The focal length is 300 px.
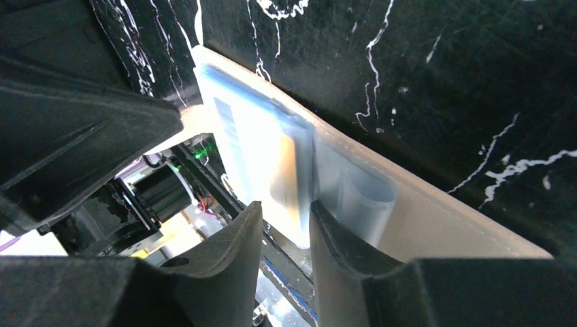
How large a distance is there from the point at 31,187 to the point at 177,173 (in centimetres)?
23.3

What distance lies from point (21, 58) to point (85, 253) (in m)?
0.230

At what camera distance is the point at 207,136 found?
0.234 meters

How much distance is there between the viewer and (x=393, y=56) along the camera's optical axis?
0.236ft

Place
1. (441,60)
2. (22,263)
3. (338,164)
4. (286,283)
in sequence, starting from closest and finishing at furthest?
(22,263), (441,60), (338,164), (286,283)

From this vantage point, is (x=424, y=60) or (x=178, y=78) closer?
(x=424, y=60)

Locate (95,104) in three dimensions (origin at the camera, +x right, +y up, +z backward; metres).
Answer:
(-0.084, 0.027, -0.127)

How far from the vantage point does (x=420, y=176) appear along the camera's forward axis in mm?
88

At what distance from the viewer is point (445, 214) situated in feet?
0.279

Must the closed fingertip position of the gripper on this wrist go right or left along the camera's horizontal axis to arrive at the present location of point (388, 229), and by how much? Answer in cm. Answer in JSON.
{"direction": "right", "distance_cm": 3.9}

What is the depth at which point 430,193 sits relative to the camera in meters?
0.085

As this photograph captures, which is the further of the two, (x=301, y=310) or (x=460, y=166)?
(x=301, y=310)

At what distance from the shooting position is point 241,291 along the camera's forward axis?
2.99 inches

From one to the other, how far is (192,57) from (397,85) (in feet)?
0.421

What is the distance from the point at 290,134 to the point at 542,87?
0.079m

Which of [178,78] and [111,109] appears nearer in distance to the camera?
[111,109]

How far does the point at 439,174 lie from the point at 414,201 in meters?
0.013

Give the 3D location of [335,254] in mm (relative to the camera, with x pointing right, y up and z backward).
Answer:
(12, -23, -79)

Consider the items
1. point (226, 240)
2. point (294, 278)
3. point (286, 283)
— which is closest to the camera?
point (226, 240)

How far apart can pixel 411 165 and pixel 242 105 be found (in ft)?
0.257

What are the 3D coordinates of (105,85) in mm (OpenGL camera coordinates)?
(-88, 39, -140)

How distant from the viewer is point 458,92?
0.213ft

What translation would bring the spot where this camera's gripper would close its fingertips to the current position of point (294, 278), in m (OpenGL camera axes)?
(0.008, -0.092, -0.145)

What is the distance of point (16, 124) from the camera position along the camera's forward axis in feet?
0.368

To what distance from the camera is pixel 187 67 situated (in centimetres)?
17.9

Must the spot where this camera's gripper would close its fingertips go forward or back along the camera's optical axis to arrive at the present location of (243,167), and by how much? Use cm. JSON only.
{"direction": "forward", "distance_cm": 2.0}

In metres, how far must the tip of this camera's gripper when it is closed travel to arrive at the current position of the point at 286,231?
0.035
